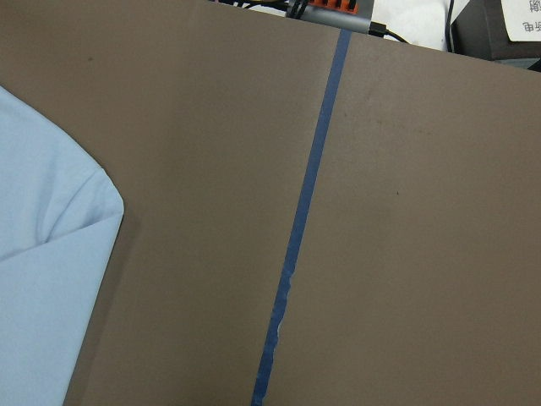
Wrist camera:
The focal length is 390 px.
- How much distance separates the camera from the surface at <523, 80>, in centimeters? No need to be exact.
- Estimated at 35 centimeters.
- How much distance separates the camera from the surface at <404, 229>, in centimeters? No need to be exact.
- Estimated at 33 centimeters.
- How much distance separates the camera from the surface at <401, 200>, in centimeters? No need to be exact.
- Estimated at 33 centimeters.
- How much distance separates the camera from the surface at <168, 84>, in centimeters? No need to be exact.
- Estimated at 35 centimeters.
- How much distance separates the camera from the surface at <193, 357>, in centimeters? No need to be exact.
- Estimated at 32 centimeters.
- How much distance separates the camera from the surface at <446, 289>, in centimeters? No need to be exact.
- Estimated at 32 centimeters.
